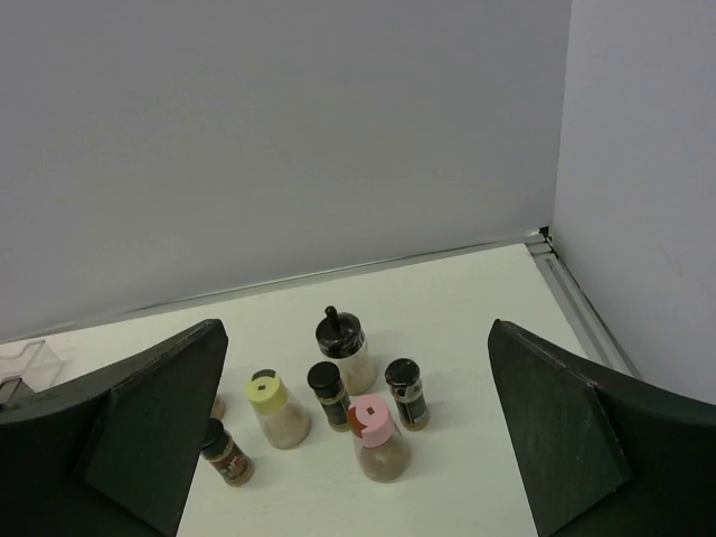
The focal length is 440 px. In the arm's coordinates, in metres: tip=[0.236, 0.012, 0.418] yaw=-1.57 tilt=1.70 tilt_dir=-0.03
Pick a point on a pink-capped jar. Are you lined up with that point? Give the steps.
Pink-capped jar: pixel (377, 436)
Spot straight below the gripper: below the picture
Error right in the picture ≈ -0.049 m
Error up in the picture ≈ 0.136 m
Picture right, in the arm's axes = (cos(yaw), sin(yaw)) = (cos(-1.57), sin(-1.57)) = (0.001, -1.000)
Picture up, in the arm's axes = (-sin(yaw), cos(yaw)) = (1.000, 0.001)
Move = error right * picture right + error up * picture up = -0.049 * (0.001, -1.000) + 0.136 * (1.000, 0.001) = (0.136, 0.049) m
New position = tip + move = (0.236, 0.012) + (0.136, 0.049) = (0.372, 0.061) m
Distance to move = sqrt(0.136^2 + 0.049^2) = 0.145 m
Lined up (within 0.02 m)? 0.145 >= 0.02, so no
